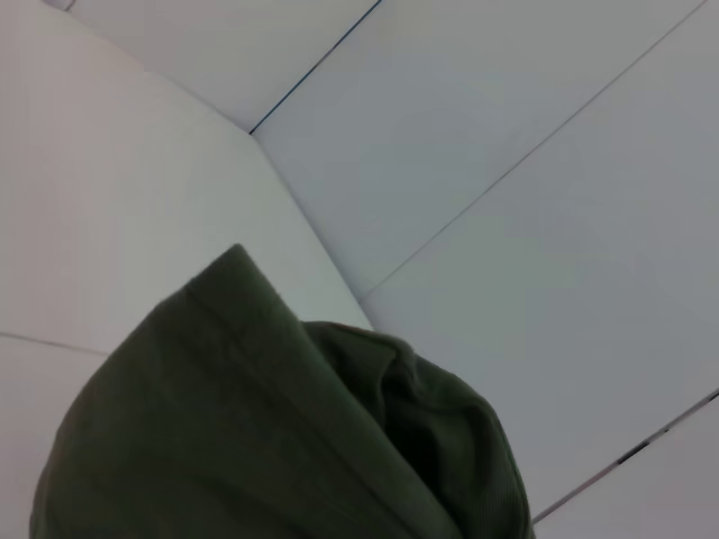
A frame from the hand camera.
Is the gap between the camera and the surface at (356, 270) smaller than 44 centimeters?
Nope

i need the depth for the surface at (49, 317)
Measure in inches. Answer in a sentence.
In this image, the depth of the surface at (49, 317) is roughly 17.8 inches.

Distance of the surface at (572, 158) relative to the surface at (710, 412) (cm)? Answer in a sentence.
Between the surface at (710, 412) and the surface at (572, 158), the distance is 35.4 centimeters.

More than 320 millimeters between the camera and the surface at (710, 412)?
Yep

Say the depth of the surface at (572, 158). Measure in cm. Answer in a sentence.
Measured from the camera, the surface at (572, 158) is 90.7 centimeters away.

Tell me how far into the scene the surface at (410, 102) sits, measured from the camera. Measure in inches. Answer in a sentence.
The surface at (410, 102) lies at roughly 41.7 inches from the camera.

